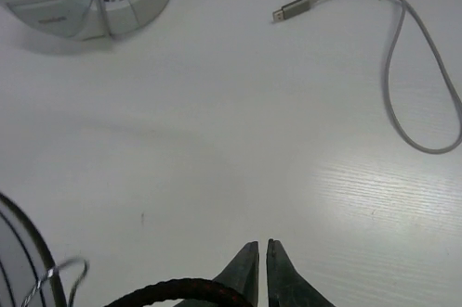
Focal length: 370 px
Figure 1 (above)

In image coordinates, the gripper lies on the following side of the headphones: right.
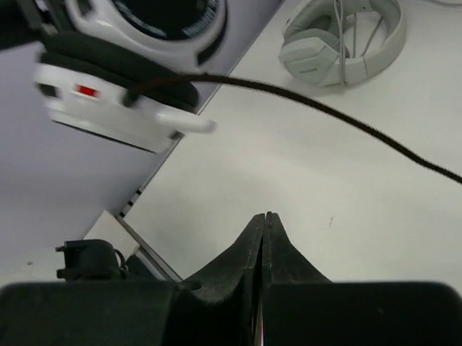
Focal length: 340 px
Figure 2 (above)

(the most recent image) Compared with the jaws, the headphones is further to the right in the image.
